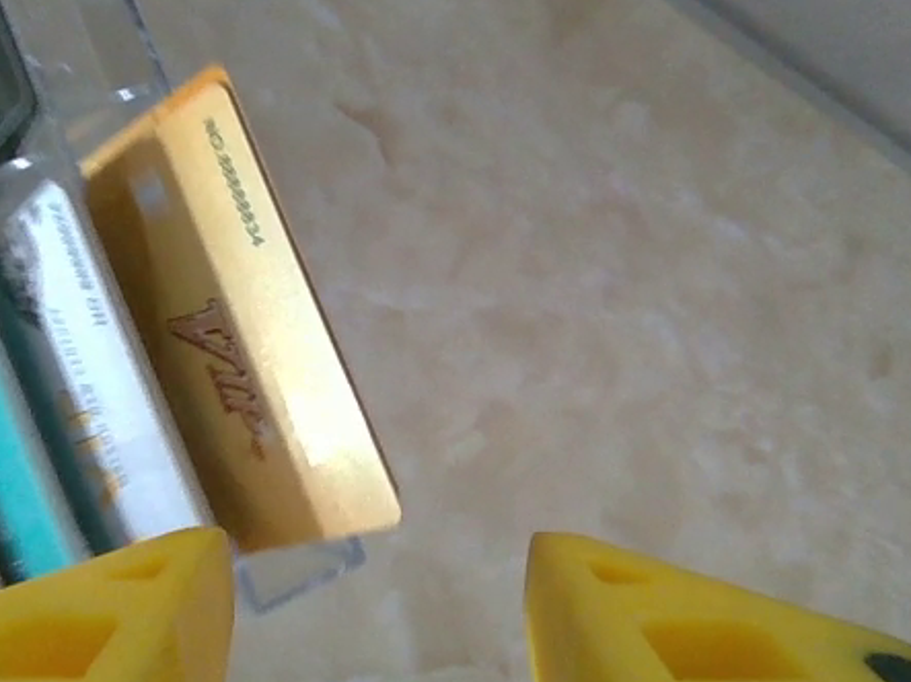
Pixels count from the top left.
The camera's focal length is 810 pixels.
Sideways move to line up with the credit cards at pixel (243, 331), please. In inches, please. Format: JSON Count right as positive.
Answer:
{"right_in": -1.0}
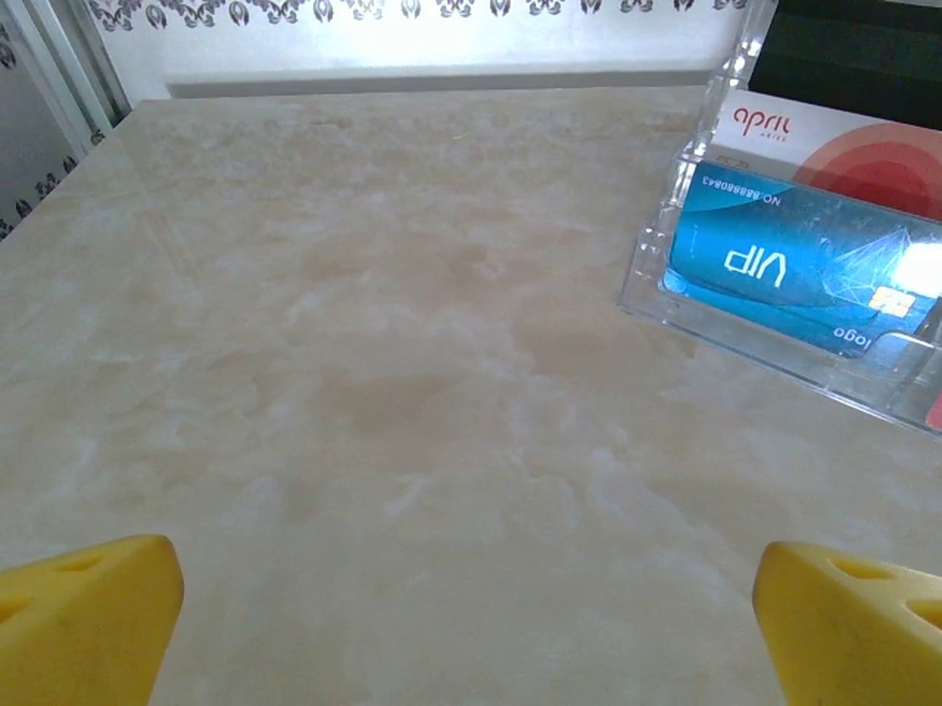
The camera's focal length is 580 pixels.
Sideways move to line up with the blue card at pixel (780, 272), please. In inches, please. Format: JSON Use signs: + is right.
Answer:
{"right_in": 4.5}
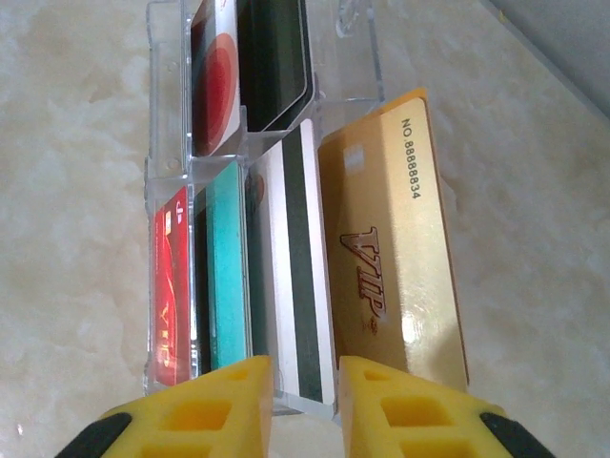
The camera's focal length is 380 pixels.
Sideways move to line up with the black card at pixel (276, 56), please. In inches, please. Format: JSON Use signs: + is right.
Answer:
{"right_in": -0.4}
